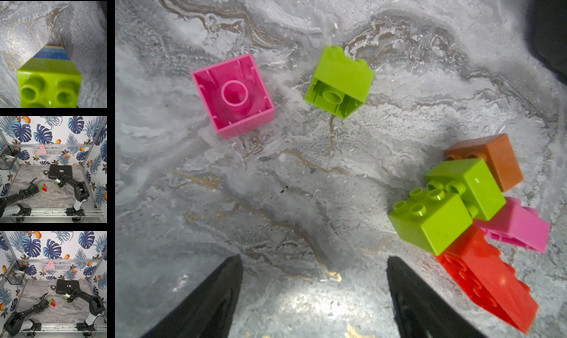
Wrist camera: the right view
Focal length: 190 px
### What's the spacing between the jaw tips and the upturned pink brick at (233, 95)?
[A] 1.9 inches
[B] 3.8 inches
B

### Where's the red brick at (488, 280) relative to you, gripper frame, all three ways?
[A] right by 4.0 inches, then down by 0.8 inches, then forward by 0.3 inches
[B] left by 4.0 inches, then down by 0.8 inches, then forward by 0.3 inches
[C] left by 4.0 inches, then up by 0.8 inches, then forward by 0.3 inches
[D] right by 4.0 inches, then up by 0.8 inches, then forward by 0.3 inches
A

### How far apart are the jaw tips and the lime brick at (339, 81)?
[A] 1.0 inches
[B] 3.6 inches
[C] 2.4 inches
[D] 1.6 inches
B

